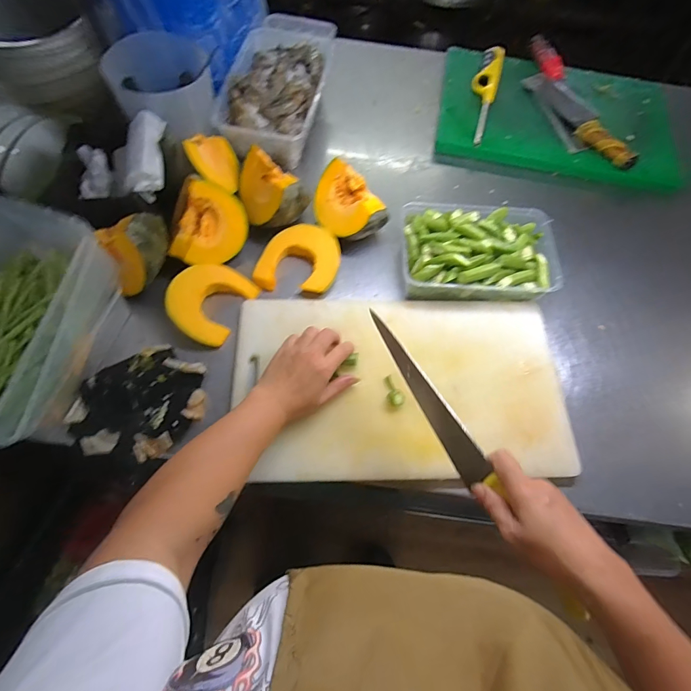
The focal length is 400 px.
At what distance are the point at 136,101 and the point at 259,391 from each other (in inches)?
19.03

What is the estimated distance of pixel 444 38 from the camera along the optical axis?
7.065 feet

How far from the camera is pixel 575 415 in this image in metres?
0.546

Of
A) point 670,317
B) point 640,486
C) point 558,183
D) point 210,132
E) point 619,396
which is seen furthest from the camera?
point 670,317

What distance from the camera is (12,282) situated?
491mm

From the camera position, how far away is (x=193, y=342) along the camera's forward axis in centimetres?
55.8

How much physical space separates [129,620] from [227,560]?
3.126 ft

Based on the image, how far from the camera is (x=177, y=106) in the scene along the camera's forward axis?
61.2cm

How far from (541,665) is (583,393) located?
1.437 ft

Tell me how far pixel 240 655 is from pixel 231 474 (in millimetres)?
161

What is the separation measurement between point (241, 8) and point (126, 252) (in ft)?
1.733

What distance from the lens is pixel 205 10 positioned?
2.066ft

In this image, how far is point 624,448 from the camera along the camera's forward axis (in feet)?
1.760

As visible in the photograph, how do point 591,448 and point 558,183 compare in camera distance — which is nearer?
point 591,448

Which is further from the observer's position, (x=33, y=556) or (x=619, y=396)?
(x=33, y=556)

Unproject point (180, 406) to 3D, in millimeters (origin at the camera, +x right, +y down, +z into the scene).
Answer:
(-212, 79, 512)

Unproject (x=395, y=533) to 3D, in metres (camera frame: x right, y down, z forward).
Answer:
(0.159, 0.596, 1.262)

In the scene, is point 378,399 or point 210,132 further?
point 210,132

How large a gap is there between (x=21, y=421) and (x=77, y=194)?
345mm

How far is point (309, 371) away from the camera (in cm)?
47.3

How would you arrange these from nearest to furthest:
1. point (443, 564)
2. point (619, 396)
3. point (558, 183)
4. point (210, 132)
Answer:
point (619, 396) < point (210, 132) < point (558, 183) < point (443, 564)

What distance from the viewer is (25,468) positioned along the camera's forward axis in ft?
2.288

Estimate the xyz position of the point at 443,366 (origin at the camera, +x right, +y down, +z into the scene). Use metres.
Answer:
(0.136, 0.030, 0.553)
